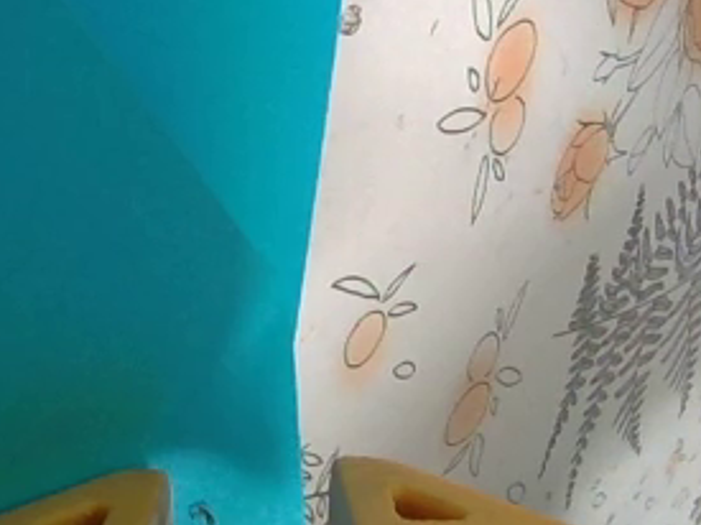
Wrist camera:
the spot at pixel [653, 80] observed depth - 18.3cm
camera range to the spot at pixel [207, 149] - 8.9cm
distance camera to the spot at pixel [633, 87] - 17.8cm
